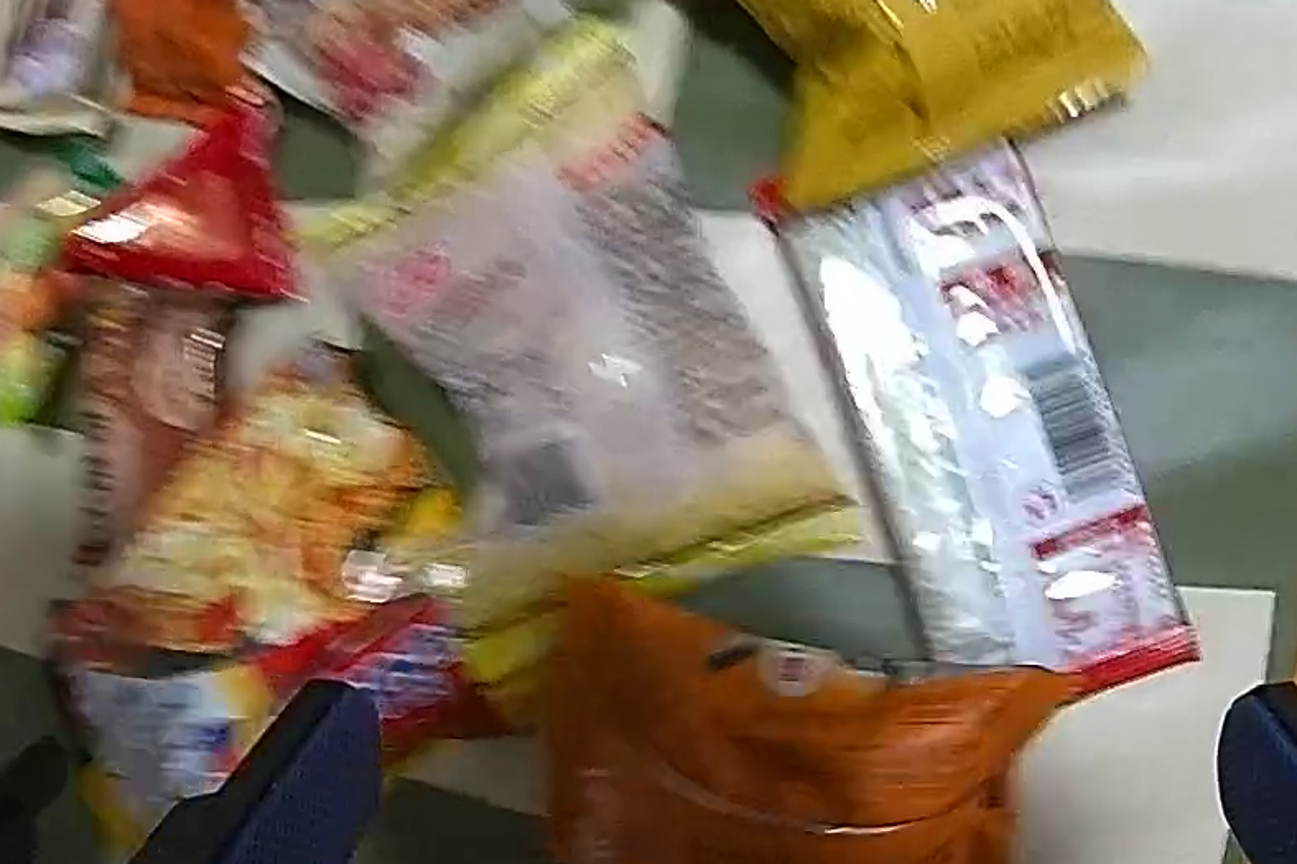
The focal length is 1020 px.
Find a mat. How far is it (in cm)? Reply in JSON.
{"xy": [1166, 203], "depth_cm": 22.0}
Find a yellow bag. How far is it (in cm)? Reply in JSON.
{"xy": [922, 7], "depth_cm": 19.5}
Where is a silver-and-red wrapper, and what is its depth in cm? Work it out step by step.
Position in the image: (985, 417)
Opposite edges: (897, 189), (1072, 670)
Span in pixels = √((1072 − 897)² + (670 − 189)²) = 512 px
Physical span ≈ 11.4 cm
Depth = focal length × physical span ÷ span in pixels = 1020 × 11.4 ÷ 512 = 22.7 cm
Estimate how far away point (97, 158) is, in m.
0.26
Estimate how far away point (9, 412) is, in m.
0.24
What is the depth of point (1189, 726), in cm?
22.0
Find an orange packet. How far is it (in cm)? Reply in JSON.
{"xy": [789, 779], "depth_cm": 19.6}
